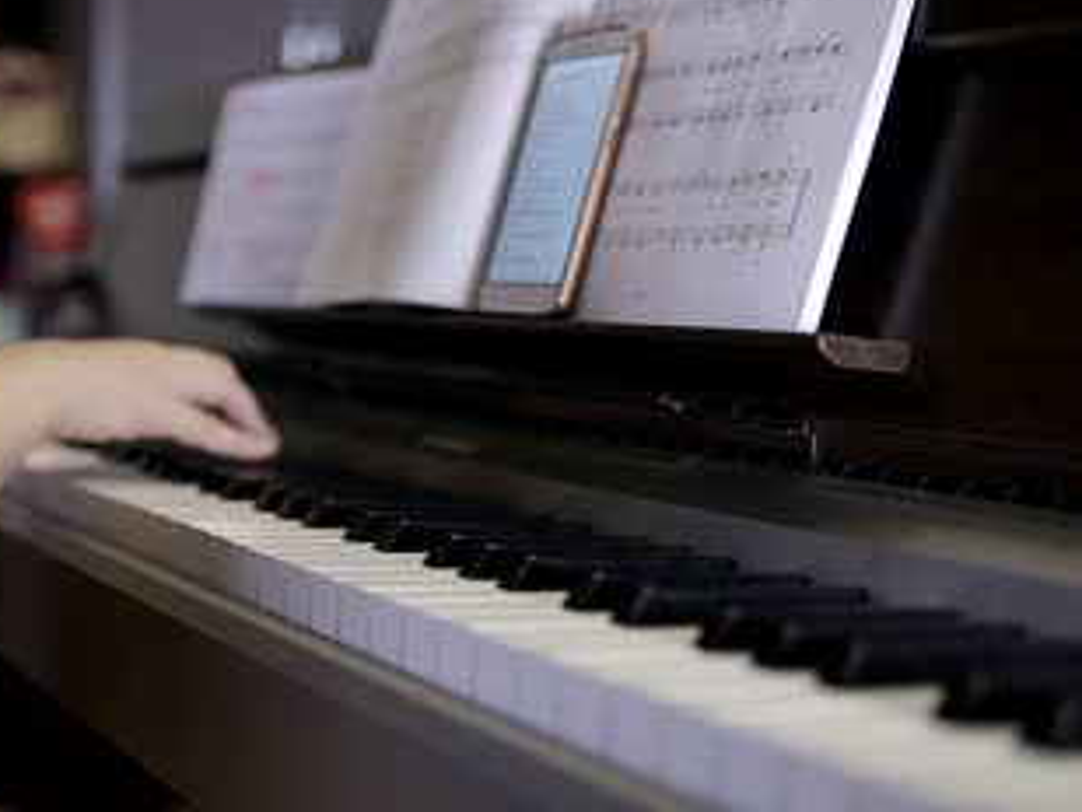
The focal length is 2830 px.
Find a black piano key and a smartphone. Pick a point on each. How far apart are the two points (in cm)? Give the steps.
Black piano key: pixel (723, 600), depth ≈ 94.9 cm
Smartphone: pixel (562, 173), depth ≈ 123.3 cm
Offset in the image plane ≈ 16.2 cm
Depth offset = 123.3 - 94.9 = 28.4 cm
Total distance = sqrt(offset in the image plane^2 + depth offset^2) = sqrt(16.2^2 + 28.4^2) = 32.7 cm
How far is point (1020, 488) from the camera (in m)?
0.995
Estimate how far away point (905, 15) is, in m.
1.087
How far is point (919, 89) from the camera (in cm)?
115.0
